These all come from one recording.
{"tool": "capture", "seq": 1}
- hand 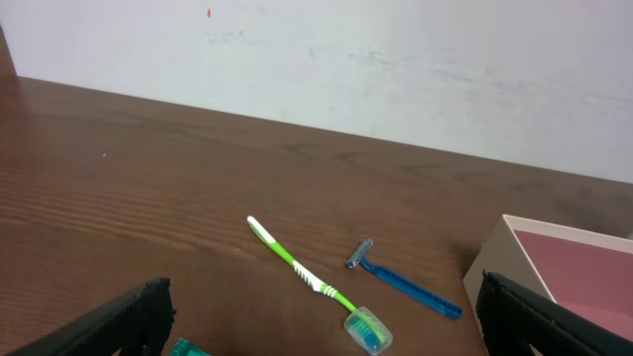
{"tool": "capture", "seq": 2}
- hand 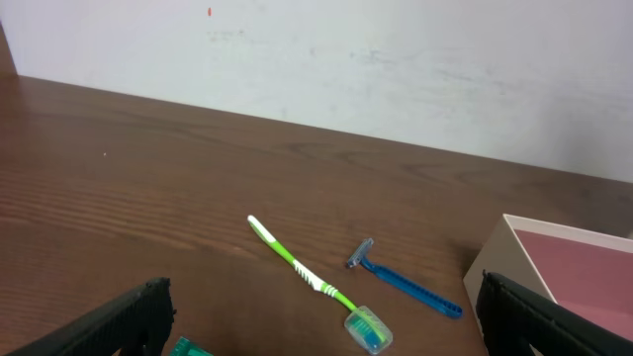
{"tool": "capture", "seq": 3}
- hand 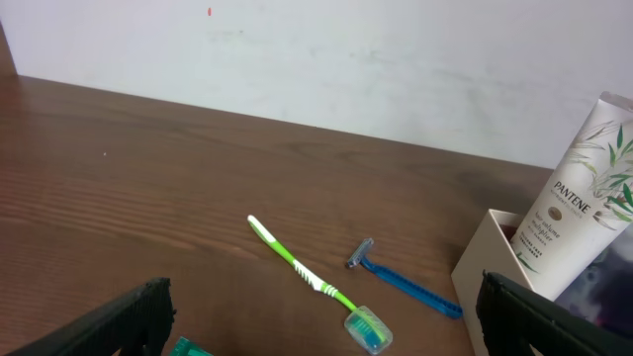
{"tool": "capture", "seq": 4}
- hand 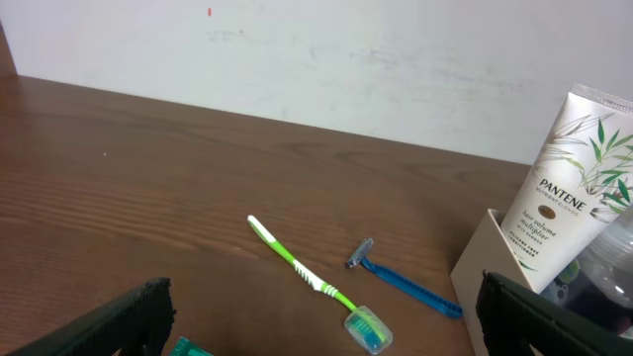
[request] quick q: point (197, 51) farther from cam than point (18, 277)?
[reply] yes
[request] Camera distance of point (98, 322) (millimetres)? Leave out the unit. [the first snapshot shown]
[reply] 66
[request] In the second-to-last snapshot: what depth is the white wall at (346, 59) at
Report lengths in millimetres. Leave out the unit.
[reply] 554
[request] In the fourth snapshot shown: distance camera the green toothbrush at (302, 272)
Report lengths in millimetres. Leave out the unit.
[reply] 306
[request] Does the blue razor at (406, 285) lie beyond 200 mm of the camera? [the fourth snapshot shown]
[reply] yes
